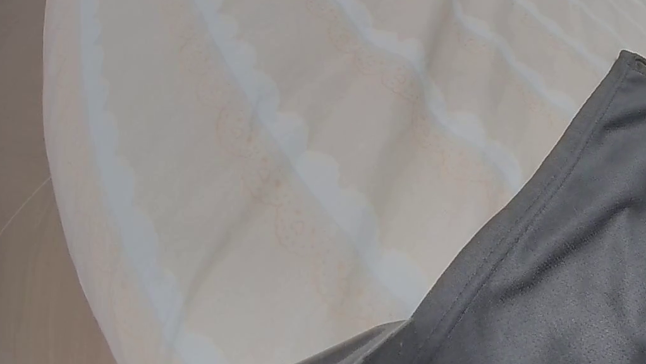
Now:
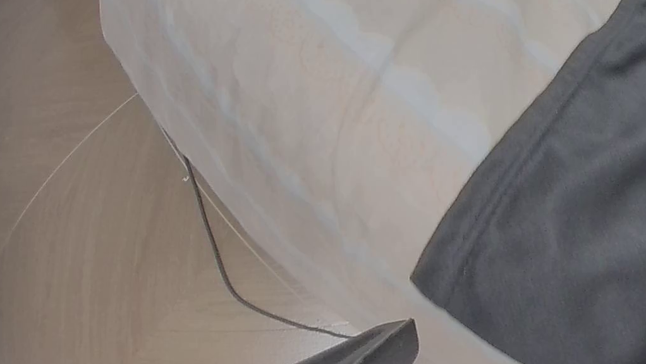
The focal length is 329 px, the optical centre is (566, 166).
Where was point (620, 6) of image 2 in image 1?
[565, 137]
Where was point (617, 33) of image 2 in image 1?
[539, 204]
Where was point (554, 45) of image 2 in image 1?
[423, 253]
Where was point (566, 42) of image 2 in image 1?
[446, 242]
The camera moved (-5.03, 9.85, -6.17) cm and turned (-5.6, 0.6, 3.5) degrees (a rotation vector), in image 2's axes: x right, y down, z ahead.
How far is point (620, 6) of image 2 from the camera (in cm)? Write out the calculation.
Same point in image 1: (565, 137)
Lens distortion: too large to triangulate
Depth by eye ≈ 26.2 cm
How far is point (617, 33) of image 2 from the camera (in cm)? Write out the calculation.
Same point in image 1: (539, 204)
Lens distortion: too large to triangulate
Depth by eye ≈ 22.3 cm
